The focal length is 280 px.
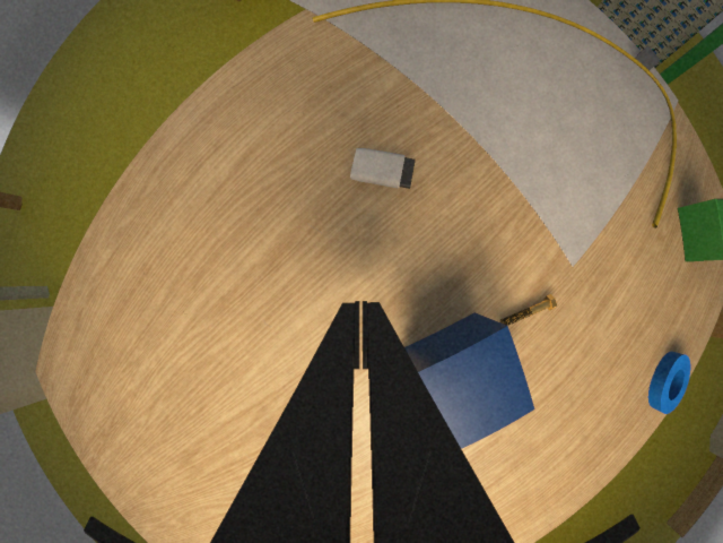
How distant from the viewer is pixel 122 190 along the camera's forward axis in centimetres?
19.6

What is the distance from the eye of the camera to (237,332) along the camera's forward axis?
18.3 centimetres

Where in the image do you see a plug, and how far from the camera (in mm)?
(382, 167), 167 mm

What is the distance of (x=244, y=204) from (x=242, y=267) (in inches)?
1.76

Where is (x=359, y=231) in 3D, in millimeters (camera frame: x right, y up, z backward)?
(-1, 25, -177)

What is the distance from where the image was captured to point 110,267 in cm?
19.6

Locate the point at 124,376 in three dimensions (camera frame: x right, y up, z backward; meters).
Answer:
(-0.231, -0.102, -0.194)

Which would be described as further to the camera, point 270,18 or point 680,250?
point 270,18

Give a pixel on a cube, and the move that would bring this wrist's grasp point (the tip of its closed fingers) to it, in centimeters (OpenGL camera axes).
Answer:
[473,377], offset (5.3, -2.8, 2.0)

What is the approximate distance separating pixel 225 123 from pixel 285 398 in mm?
215

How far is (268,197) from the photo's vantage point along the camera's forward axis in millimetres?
183

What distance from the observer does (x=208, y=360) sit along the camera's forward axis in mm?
185

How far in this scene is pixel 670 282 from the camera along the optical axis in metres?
0.15

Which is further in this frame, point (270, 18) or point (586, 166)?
point (270, 18)

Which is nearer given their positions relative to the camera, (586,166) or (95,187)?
(586,166)

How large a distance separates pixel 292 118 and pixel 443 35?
14.9 cm

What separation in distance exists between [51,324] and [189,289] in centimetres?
29.7

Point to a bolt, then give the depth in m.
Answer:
(531, 310), 0.160 m

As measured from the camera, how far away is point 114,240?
0.643 ft

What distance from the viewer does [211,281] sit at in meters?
0.18
